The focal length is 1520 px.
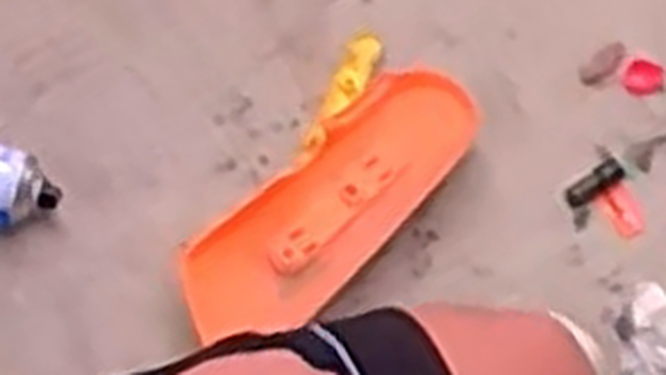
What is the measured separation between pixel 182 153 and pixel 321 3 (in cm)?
20.5

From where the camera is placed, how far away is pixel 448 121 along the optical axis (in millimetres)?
1345

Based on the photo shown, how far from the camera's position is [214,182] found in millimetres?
1353

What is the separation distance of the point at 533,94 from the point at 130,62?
373mm

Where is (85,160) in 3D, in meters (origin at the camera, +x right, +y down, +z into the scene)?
(-0.224, -0.025, 1.367)

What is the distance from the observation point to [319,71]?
1401mm

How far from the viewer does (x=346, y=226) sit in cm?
132.2

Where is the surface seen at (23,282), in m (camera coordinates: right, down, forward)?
(-0.265, 0.082, 1.293)

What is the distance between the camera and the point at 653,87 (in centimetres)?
143.0

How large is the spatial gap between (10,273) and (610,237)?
1.720 ft

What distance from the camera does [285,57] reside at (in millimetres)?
1404

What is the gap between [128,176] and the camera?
136.1cm

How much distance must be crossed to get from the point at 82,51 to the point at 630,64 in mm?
513

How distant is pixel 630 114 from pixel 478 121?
0.509ft

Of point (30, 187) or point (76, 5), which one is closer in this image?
point (30, 187)

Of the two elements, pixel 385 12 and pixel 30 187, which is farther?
pixel 385 12

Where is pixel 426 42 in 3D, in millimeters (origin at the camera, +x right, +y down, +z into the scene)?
(87, -136, 1421)

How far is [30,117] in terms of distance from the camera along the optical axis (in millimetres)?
1381

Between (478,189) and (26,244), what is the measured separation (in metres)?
0.40

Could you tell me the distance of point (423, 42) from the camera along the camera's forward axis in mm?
1423
